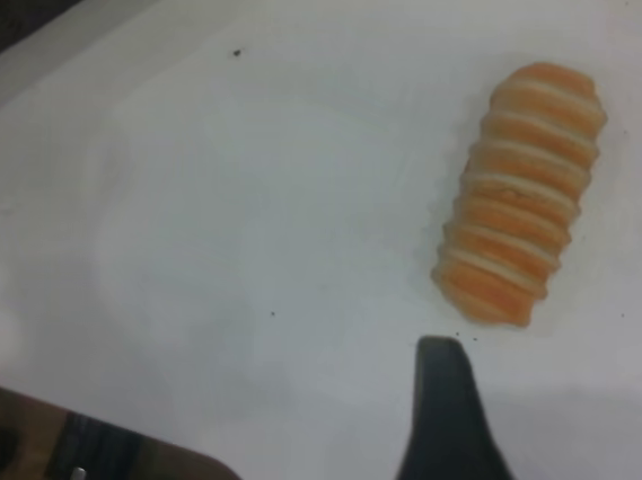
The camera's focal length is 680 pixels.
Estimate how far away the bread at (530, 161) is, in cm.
37.6
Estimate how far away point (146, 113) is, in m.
0.46
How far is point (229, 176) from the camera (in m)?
0.44
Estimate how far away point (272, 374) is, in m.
0.40
